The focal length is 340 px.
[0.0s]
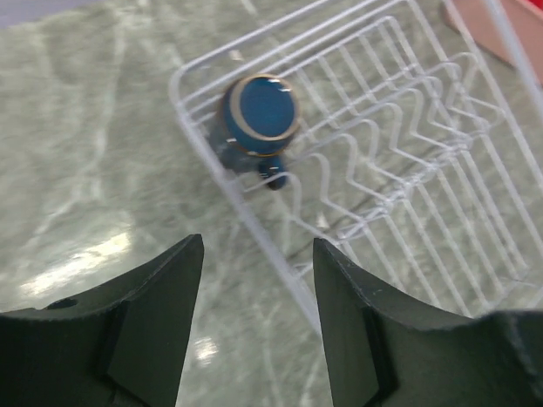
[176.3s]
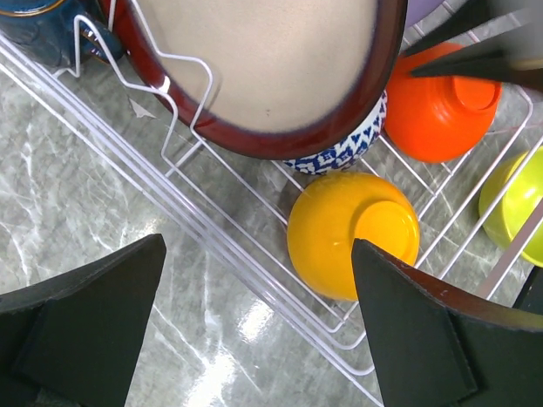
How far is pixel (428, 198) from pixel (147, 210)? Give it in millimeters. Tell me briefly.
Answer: About 270 mm.
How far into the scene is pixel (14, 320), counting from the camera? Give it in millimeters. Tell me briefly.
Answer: 63 mm.
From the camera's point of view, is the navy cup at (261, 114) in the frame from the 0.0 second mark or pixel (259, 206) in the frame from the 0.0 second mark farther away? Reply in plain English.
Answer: Pixel (259, 206) in the frame from the 0.0 second mark, I'd say.
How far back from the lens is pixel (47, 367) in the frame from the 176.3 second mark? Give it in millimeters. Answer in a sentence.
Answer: It's 73 mm away.
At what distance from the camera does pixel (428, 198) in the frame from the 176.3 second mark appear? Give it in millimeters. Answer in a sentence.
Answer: The camera is 346 mm from pixel (428, 198) in the frame from the 176.3 second mark.
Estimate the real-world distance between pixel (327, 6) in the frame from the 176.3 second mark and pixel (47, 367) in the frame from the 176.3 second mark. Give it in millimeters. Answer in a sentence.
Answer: It comes to 183 mm.
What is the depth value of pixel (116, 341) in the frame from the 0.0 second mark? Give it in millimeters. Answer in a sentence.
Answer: The depth is 69 mm.
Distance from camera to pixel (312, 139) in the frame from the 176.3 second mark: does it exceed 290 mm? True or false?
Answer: false
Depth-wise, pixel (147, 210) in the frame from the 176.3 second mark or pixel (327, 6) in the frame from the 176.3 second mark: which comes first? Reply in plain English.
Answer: Pixel (327, 6) in the frame from the 176.3 second mark, by the look of it.
